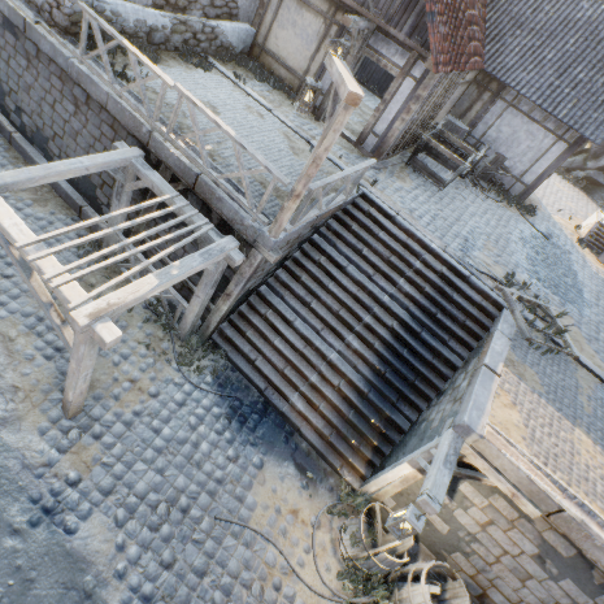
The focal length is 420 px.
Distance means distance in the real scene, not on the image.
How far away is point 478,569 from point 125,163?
32.8 ft

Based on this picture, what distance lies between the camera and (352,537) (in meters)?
8.51

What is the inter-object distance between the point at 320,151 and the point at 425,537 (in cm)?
745

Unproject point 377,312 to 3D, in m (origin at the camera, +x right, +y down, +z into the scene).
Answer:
(1.71, 0.18, 9.96)

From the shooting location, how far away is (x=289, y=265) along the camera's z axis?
33.1ft

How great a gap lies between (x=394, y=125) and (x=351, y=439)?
8.33 metres

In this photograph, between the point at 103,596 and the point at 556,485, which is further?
the point at 556,485

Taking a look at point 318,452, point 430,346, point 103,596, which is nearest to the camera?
point 103,596

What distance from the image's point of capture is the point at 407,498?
28.0 feet

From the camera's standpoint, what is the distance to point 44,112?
9.60 meters

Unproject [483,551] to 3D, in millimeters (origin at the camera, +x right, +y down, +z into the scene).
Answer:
(3168, 4353, 8181)

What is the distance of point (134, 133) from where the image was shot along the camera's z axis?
8306 millimetres

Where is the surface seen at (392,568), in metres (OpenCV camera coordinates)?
(1.50, 4.50, 7.80)

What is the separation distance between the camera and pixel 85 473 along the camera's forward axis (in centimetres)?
700

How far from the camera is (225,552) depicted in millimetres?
7385

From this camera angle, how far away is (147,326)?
9152 mm

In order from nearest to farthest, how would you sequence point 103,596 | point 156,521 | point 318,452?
point 103,596 → point 156,521 → point 318,452

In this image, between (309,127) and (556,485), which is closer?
(556,485)

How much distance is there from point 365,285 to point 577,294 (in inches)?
270

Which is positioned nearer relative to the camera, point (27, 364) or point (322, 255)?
point (27, 364)

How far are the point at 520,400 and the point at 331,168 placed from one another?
21.9ft

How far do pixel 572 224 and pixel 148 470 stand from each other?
1746 centimetres

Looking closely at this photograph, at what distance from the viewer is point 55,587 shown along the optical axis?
6.05 metres
